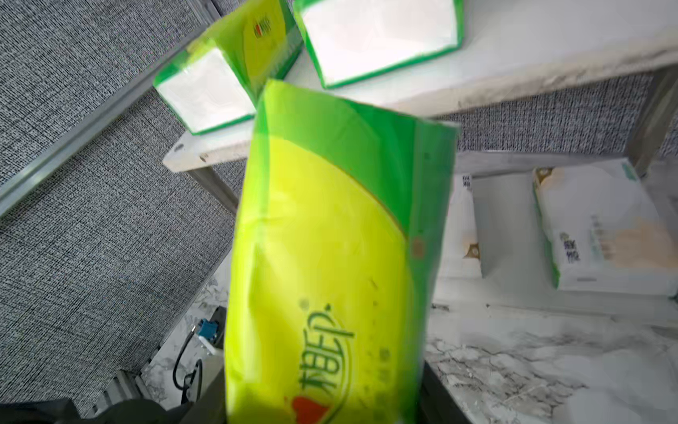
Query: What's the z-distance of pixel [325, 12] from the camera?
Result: 171 millimetres.
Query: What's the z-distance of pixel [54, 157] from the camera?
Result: 468 millimetres.
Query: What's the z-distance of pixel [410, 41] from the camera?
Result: 172 millimetres.
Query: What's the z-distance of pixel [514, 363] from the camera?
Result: 358 millimetres.
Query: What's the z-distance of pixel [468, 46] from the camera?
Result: 169 millimetres.
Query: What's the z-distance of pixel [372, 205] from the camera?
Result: 63 millimetres.
